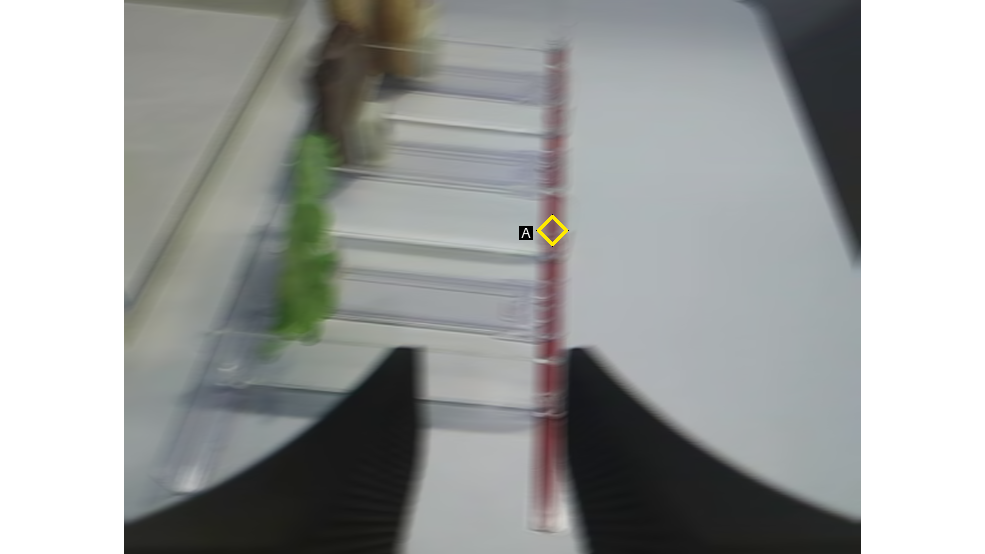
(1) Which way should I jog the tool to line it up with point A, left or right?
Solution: Right.
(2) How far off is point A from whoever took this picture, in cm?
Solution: 37.7 cm.
